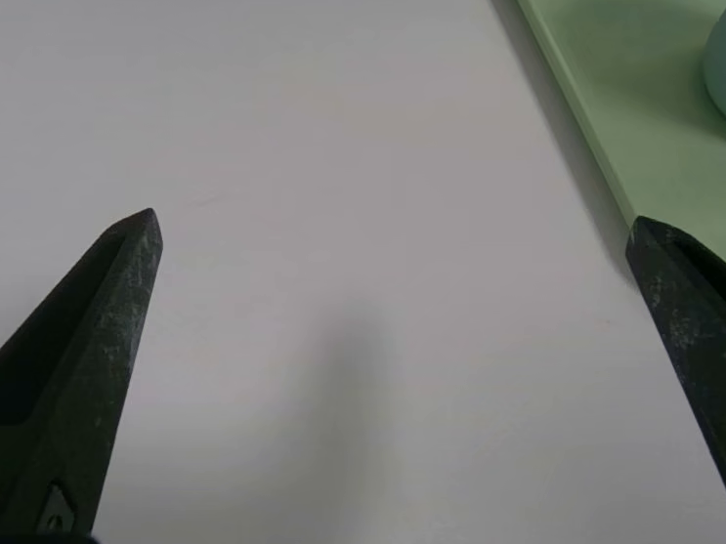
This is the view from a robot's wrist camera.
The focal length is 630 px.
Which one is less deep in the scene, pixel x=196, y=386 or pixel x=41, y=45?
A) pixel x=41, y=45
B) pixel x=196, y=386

B

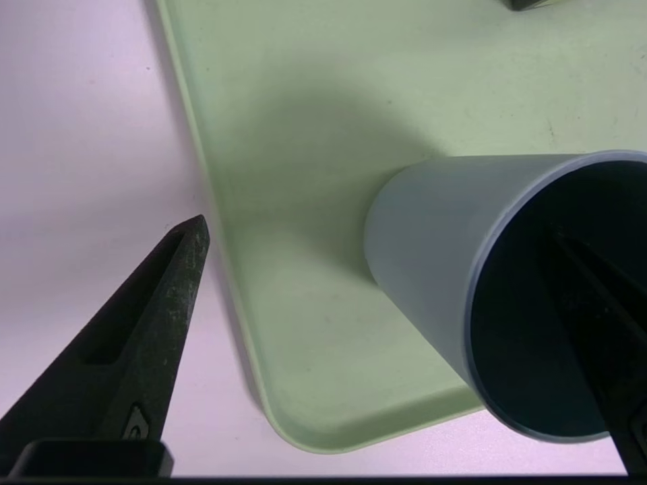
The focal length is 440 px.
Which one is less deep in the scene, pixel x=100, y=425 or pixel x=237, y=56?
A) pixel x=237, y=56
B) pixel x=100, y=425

B

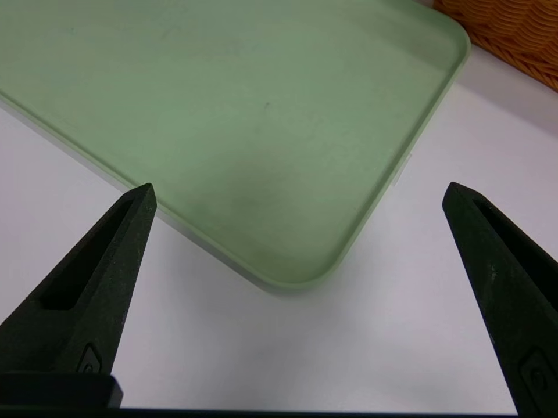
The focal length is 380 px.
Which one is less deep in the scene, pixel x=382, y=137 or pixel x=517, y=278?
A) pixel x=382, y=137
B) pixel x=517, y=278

B

